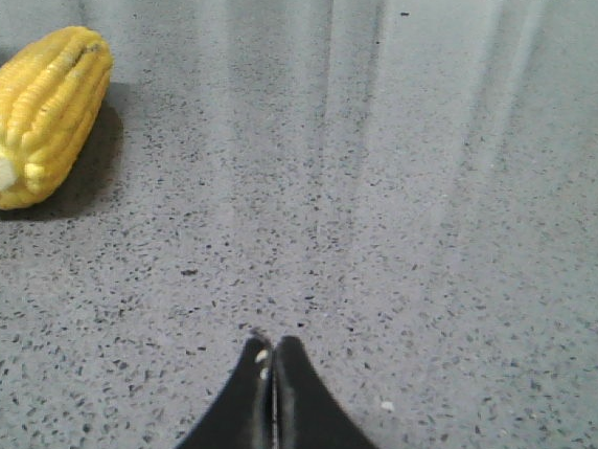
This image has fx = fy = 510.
Operator: What is the distance that the fingertips are from the corn? Write numbers in words.
Robot: fifteen centimetres
